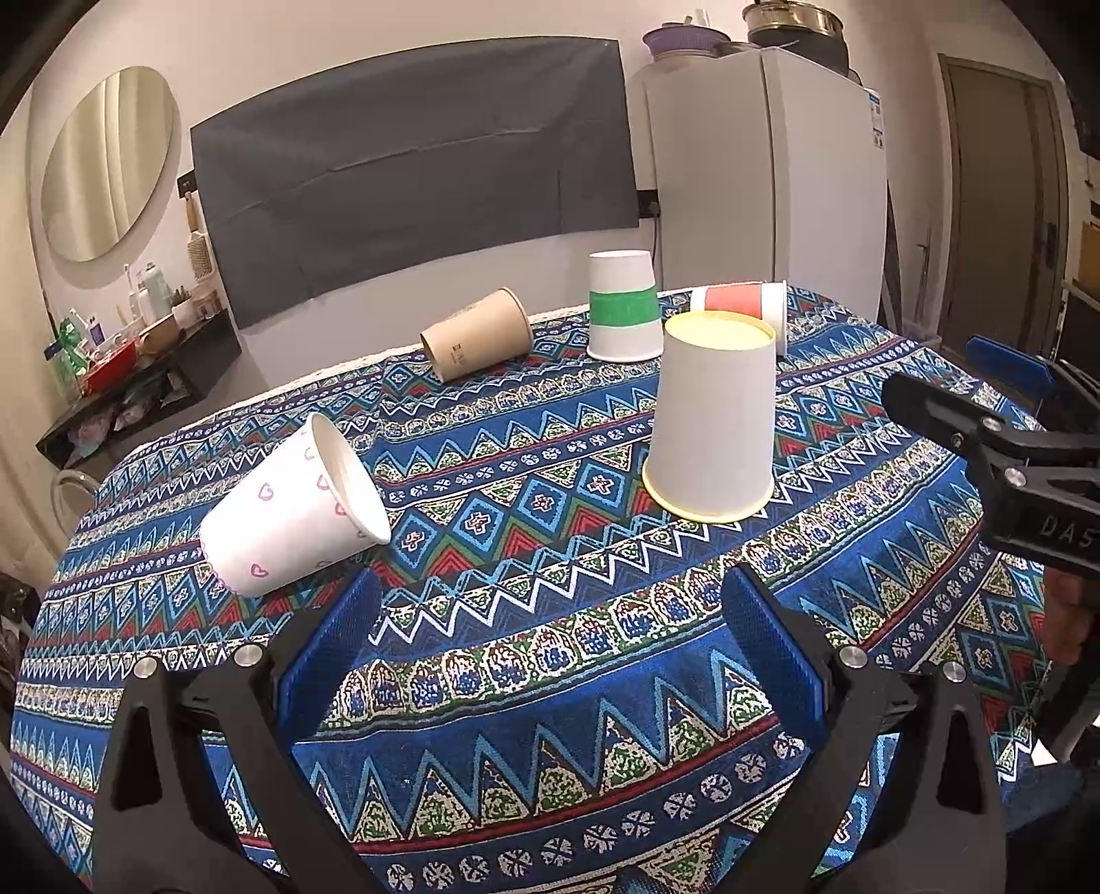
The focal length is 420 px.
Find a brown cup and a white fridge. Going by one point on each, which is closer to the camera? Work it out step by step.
Brown cup: at (487, 333), depth ≈ 35.3 cm
White fridge: at (769, 147), depth ≈ 62.7 cm
Comparison: 35.3 < 62.7
Closer to the camera: brown cup
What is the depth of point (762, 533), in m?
0.193
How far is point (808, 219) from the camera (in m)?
0.685
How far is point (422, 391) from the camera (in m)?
0.366
